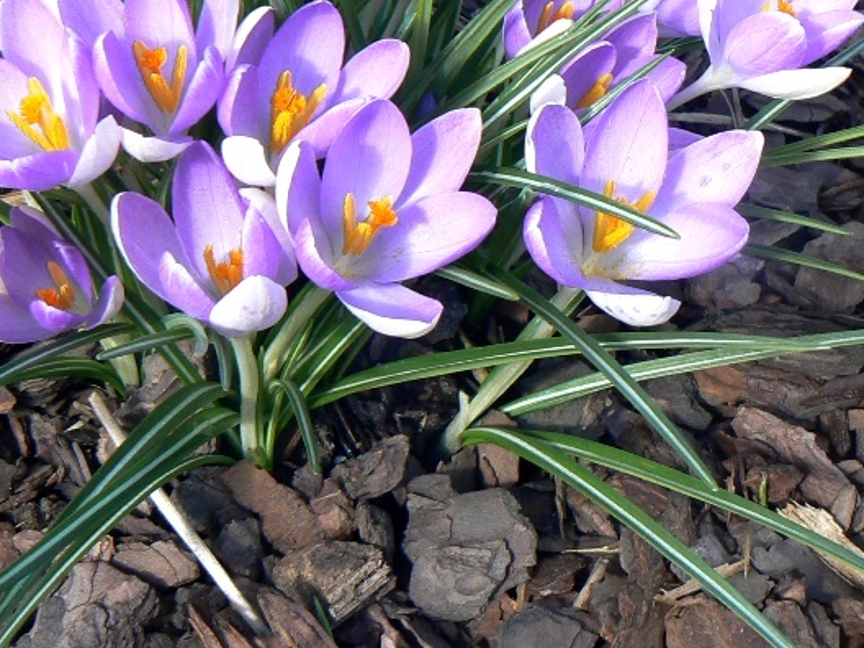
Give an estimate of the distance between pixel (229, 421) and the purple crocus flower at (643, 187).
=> The distance of pixel (229, 421) from the purple crocus flower at (643, 187) is about 9.9 cm.
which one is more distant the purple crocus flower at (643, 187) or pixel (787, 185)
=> Of the purple crocus flower at (643, 187) and pixel (787, 185), the one farther from the camera is pixel (787, 185).
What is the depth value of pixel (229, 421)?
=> Pixel (229, 421) is at a depth of 37.7 cm.
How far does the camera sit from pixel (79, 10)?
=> In this image, the depth of pixel (79, 10) is roughly 33.9 cm.
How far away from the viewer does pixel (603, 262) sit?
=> The distance from the camera to pixel (603, 262) is 35.7 cm.
